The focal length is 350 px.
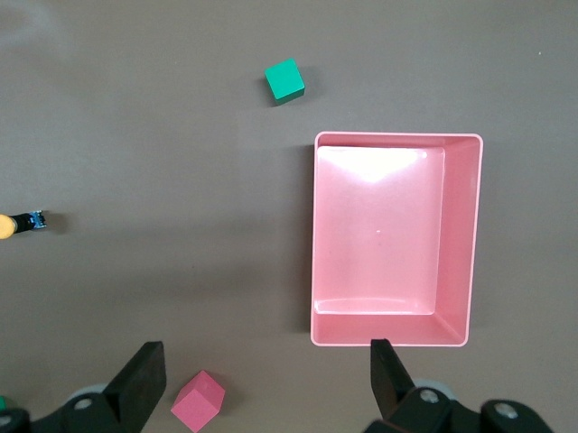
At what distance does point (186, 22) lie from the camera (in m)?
0.574

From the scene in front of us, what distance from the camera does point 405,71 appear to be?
0.581 meters

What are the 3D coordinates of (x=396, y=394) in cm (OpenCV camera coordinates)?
(3.4, 5.8, 11.4)

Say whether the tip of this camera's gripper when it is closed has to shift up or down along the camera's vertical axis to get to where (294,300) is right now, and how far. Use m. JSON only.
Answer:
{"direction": "down", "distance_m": 0.090}

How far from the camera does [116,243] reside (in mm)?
621

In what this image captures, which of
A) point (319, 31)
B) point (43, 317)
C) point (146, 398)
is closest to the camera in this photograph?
point (146, 398)

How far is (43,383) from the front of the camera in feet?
2.147

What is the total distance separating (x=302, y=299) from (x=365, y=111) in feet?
1.134

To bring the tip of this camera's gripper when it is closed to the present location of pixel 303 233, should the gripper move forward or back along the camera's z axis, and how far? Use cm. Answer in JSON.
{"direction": "forward", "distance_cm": 45.2}

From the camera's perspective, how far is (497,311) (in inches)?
24.87

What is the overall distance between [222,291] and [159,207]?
7.34 inches

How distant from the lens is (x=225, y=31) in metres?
0.576

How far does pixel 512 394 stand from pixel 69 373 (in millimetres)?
834

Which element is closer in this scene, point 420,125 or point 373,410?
point 420,125

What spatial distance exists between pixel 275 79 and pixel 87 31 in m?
0.332

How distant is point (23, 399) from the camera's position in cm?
65.8

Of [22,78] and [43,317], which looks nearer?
[22,78]

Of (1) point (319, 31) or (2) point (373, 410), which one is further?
(2) point (373, 410)

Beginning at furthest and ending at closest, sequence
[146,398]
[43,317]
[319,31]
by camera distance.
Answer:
[43,317]
[319,31]
[146,398]

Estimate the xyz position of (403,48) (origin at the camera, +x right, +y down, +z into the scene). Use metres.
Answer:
(0.186, -0.283, 0.577)

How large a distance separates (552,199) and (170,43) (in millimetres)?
708

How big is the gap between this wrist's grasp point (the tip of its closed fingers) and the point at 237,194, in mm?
464

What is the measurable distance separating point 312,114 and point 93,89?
14.76 inches

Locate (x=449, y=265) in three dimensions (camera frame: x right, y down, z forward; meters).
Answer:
(0.268, 0.081, 0.590)

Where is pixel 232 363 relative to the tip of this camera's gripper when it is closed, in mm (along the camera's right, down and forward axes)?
(-98, 212, 484)

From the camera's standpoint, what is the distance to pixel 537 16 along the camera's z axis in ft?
1.867

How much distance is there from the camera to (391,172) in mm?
602
